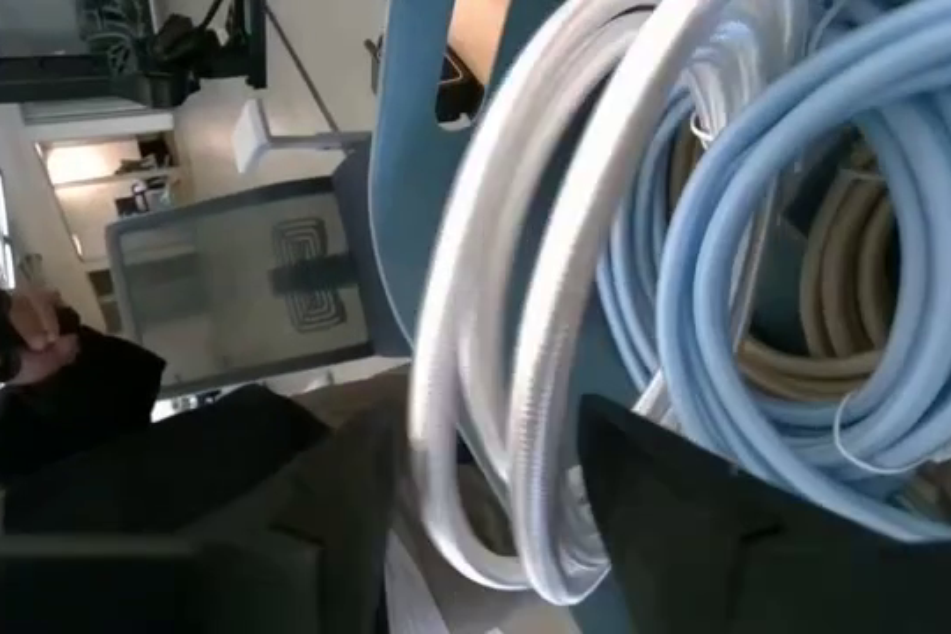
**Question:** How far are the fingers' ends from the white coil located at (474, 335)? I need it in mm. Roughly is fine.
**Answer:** The fingertips are 17 mm from the white coil located at (474, 335).

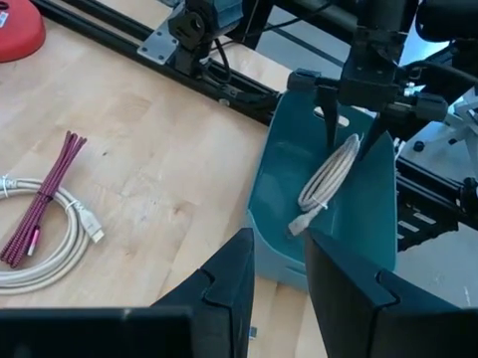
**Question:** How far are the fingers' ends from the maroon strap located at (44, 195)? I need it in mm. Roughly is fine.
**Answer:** The fingertips are 364 mm from the maroon strap located at (44, 195).

